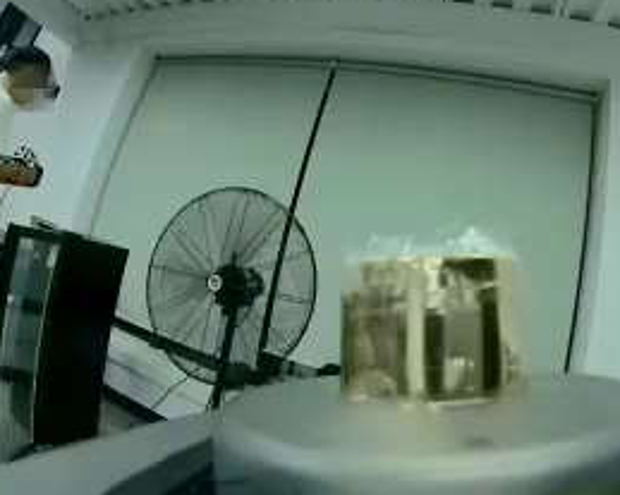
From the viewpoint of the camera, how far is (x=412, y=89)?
2.133 metres

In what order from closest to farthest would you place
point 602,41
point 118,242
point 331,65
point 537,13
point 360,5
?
point 602,41 < point 537,13 < point 360,5 < point 331,65 < point 118,242

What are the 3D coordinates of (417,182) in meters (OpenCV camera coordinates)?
(0.617, -0.380, 2.031)

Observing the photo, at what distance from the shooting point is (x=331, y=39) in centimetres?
217.0

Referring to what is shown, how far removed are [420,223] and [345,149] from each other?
686 millimetres

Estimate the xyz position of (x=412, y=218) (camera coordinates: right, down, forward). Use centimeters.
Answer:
(58.0, -16.2, 201.3)

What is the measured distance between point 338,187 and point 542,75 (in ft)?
4.759

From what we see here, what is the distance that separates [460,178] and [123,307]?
2.559 m

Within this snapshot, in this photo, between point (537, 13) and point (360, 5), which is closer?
point (537, 13)

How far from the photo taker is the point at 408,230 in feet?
6.617

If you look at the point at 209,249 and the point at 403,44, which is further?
the point at 403,44

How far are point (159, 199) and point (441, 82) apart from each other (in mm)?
2188

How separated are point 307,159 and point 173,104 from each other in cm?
139.1

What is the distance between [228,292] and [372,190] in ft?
3.499

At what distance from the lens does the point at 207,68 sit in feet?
9.420

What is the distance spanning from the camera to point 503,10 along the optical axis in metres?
1.684

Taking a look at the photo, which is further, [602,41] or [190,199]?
[190,199]

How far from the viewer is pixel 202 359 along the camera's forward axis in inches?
59.22

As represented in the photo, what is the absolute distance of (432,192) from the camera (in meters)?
1.988

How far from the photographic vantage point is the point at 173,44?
2.824 m

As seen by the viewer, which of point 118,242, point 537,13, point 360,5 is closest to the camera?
point 537,13

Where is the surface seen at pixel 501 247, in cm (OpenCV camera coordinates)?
(103.1, 1.5, 178.3)

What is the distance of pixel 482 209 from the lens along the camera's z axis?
6.085 feet
